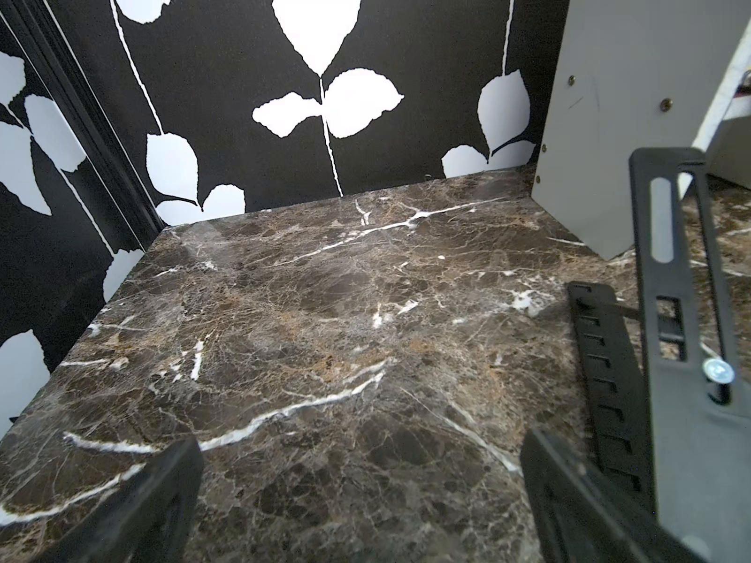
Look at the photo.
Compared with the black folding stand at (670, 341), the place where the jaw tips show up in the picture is lower.
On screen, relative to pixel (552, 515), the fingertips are higher.
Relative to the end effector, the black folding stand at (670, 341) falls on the right.
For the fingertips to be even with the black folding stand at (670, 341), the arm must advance 42 mm.
